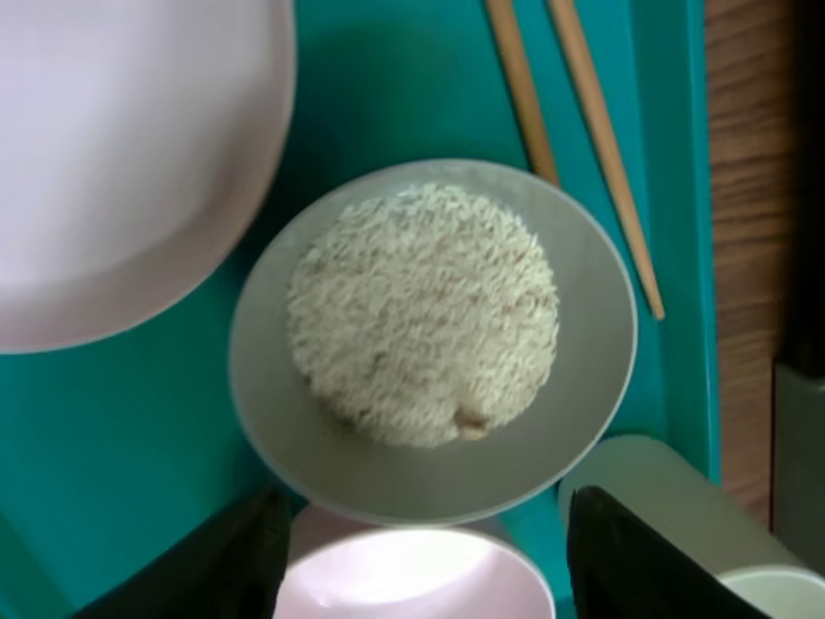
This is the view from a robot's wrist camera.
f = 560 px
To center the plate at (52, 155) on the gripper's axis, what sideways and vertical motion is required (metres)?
Left 0.116 metres, up 0.040 metres.
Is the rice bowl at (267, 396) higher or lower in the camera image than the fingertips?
Higher.
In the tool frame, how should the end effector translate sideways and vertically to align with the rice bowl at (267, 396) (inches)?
Left 2.0 inches, down 1.1 inches.
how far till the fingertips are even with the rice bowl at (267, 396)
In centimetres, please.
About 7.5 centimetres.
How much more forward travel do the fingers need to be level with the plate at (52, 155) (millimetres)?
About 102 millimetres.
